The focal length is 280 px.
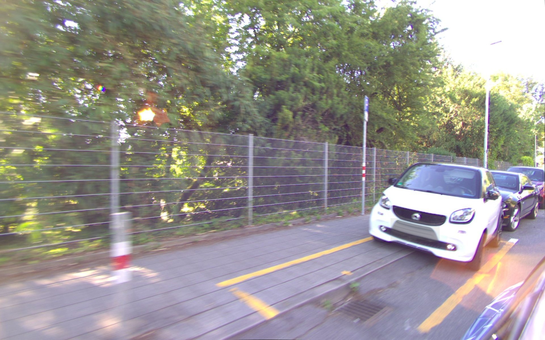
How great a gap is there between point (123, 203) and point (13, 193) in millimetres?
1436

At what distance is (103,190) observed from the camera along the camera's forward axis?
4406 millimetres

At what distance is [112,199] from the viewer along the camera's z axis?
4742 mm

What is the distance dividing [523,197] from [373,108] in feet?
15.2

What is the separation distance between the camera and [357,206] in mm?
8406

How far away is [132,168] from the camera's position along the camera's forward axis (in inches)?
195

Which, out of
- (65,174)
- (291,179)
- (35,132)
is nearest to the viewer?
(35,132)

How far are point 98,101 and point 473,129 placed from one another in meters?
20.2

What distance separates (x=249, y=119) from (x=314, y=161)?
8.45 feet

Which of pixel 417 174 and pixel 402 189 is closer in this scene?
pixel 402 189

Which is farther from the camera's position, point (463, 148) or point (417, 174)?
point (463, 148)

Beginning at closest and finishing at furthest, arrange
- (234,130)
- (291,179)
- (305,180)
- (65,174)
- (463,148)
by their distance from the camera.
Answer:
1. (65,174)
2. (234,130)
3. (305,180)
4. (291,179)
5. (463,148)

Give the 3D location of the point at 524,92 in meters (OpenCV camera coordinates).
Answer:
(41.45, -11.55, 45.63)

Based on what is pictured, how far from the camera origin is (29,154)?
368 centimetres

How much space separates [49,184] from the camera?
3.96 m

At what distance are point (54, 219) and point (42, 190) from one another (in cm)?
43

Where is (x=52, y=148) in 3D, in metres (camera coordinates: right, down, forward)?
(-3.18, -0.26, 4.14)

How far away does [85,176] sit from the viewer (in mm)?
4221

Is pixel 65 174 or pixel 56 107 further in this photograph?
pixel 65 174

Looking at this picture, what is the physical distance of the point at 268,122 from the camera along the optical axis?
6.66m

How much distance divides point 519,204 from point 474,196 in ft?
12.8

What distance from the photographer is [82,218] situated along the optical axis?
15.8ft

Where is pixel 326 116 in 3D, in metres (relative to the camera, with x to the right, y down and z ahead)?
(1.63, -1.38, 7.94)
